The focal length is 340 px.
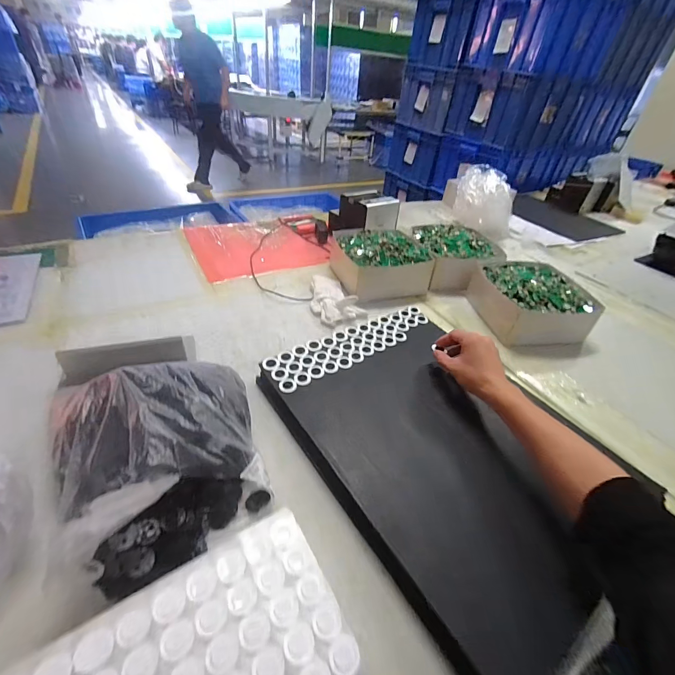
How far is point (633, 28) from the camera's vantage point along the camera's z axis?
5.092 feet

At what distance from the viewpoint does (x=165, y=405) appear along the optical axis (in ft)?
1.402

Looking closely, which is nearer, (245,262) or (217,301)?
(217,301)

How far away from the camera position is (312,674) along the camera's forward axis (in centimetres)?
28.6

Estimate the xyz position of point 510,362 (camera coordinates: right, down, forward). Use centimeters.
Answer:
(36.0, 5.2, 71.5)

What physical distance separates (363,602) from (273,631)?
0.101 metres

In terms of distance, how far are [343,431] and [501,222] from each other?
99.6cm

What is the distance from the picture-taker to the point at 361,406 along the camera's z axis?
0.524 metres

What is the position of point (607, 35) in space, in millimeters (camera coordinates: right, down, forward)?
(1176, -1317, 1497)

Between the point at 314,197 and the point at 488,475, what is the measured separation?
1.573 m

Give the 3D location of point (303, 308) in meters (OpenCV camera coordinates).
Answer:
(-0.077, -0.065, 0.765)

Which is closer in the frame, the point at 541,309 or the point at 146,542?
the point at 146,542

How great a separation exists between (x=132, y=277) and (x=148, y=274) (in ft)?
0.125

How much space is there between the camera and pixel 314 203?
5.626 ft

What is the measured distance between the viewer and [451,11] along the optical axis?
5.258ft

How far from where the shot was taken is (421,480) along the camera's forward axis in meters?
0.438

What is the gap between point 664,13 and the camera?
157.2 centimetres

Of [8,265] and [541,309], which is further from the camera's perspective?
[8,265]

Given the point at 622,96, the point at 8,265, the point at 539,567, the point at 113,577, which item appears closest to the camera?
the point at 113,577

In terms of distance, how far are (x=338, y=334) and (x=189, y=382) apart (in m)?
0.279

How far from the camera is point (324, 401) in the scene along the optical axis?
0.522 m

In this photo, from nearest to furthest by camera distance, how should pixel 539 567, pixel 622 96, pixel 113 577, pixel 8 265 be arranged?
pixel 113 577 → pixel 539 567 → pixel 8 265 → pixel 622 96

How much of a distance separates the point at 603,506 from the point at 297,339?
0.521m
